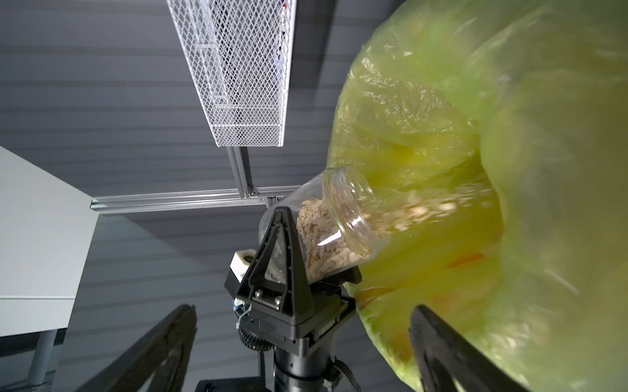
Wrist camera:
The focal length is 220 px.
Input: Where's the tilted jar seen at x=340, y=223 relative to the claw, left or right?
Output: right
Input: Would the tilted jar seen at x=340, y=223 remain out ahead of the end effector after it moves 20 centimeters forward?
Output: no
